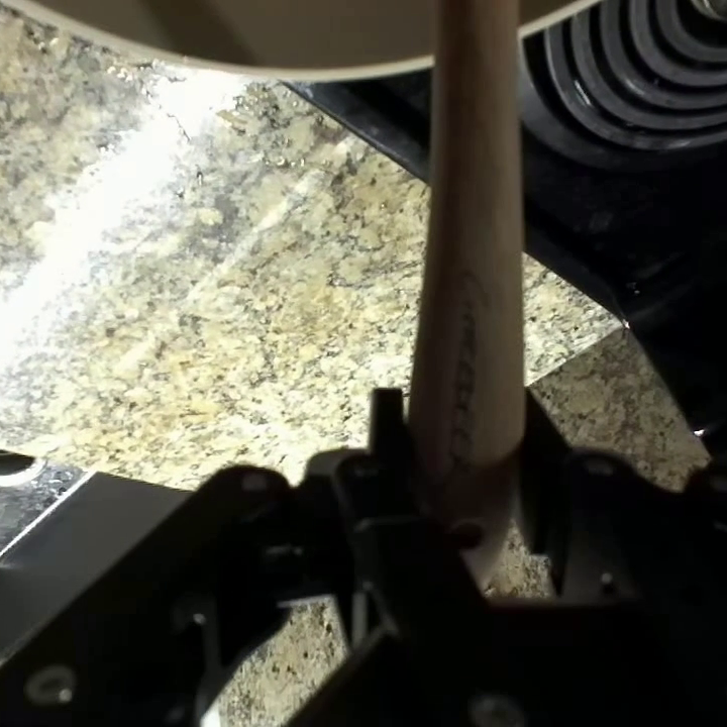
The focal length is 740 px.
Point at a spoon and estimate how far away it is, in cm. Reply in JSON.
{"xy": [476, 222], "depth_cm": 14.1}
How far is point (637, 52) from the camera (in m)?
0.32
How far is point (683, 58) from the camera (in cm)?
32.6
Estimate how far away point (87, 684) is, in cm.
8.0
